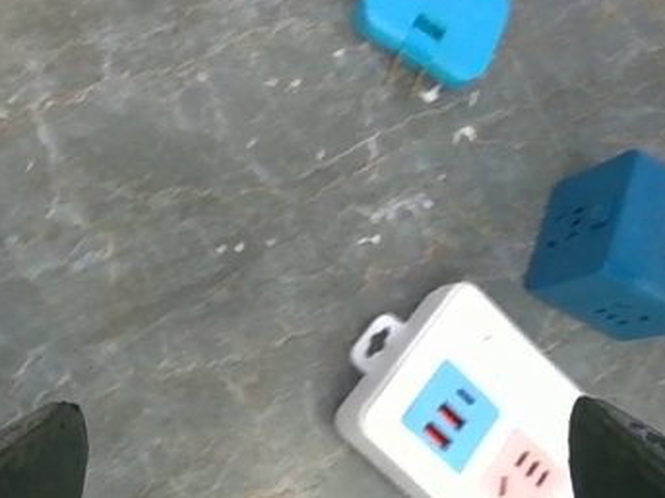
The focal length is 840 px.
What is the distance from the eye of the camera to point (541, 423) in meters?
0.341

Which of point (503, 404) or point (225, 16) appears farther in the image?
point (225, 16)

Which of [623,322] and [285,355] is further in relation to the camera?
[623,322]

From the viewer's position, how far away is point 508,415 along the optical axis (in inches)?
13.22

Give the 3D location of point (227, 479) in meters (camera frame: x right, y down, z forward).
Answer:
(-0.041, 0.090, 0.320)

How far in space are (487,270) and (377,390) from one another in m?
0.093

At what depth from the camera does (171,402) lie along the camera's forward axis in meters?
0.318

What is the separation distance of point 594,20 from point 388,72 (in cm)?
12.5

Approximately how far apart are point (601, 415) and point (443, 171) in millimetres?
259

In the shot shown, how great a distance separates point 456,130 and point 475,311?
0.309ft

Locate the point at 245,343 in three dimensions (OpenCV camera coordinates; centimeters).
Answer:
(-3.5, 3.8, 33.4)

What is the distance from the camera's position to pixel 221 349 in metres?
0.330

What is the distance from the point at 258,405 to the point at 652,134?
250 millimetres

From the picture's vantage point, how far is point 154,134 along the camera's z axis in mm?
338

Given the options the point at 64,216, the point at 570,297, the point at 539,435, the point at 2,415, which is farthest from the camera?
the point at 570,297

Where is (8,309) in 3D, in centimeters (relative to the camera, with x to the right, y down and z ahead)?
(-11.8, 2.2, 30.5)

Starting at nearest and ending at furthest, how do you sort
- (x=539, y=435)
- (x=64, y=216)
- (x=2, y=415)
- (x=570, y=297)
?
1. (x=2, y=415)
2. (x=64, y=216)
3. (x=539, y=435)
4. (x=570, y=297)

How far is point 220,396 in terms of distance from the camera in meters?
0.325

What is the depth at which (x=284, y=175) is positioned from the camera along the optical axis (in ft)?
1.163

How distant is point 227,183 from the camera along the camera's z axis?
345mm

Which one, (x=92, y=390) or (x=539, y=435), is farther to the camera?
(x=539, y=435)

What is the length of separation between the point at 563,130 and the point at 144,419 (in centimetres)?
24.1

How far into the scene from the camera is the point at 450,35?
1.247 feet
